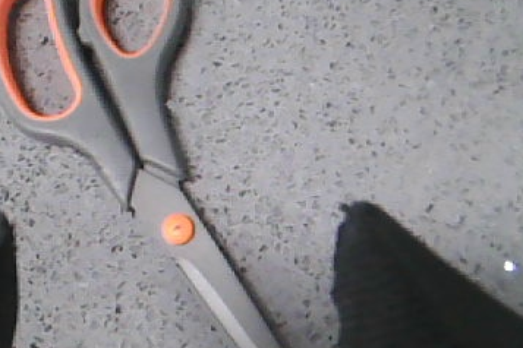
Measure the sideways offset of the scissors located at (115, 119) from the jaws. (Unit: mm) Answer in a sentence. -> In the left-right direction, the scissors located at (115, 119) is displaced from the claw by 21 mm to the left.
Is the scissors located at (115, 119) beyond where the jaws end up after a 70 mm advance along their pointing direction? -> Yep
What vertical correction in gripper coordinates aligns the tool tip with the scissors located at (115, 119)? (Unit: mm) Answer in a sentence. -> The TCP, moving up or down in the gripper frame to center on the scissors located at (115, 119), needs to go 31 mm down.
